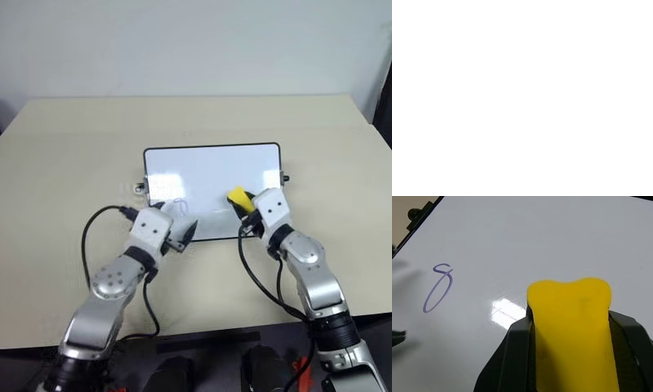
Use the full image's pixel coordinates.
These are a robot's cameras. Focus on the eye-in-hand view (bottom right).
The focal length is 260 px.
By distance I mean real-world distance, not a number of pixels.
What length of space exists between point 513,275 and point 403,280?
9.0 cm

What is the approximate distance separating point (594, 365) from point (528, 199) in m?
0.16

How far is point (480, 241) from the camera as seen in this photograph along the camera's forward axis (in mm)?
204

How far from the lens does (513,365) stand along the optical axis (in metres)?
0.07

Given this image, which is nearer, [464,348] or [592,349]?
[592,349]

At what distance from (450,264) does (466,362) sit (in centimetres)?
7.9

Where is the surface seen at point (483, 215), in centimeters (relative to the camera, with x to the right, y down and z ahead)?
(-3.2, -6.5, 21.5)

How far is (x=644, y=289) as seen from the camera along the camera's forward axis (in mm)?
154

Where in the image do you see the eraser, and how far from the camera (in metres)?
(575, 358), 0.085 metres

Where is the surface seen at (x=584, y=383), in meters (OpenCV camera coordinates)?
(0.020, 0.029, 0.081)

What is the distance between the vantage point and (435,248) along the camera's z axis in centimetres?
21.3

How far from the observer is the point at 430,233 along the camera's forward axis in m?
0.22

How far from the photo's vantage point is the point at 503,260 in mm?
191

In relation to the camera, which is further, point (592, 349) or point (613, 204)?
point (613, 204)

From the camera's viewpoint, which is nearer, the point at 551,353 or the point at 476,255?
the point at 551,353

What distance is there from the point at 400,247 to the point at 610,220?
0.17 metres

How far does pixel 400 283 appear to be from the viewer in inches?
8.19

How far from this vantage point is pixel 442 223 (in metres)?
0.22
